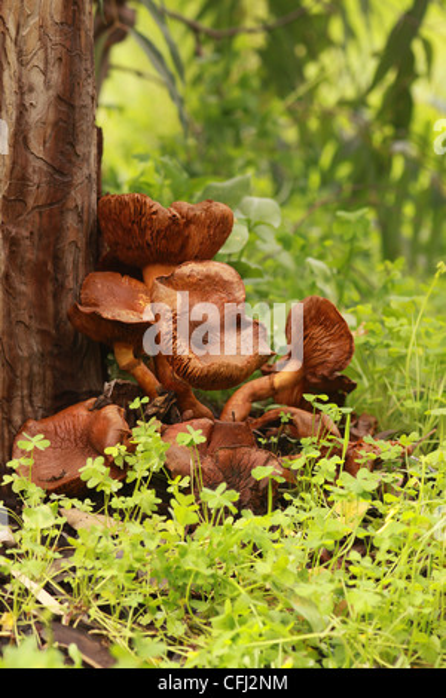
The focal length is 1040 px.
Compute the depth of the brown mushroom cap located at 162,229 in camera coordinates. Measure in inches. The scene depth at the brown mushroom cap located at 162,229 is 26.1 inches.
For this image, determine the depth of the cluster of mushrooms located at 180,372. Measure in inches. The scene depth at the cluster of mushrooms located at 180,372 is 24.9 inches.
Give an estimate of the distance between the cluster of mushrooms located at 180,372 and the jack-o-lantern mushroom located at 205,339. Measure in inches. The 3D distance between the cluster of mushrooms located at 180,372 and the jack-o-lantern mushroom located at 205,339 comes to 1.2 inches.
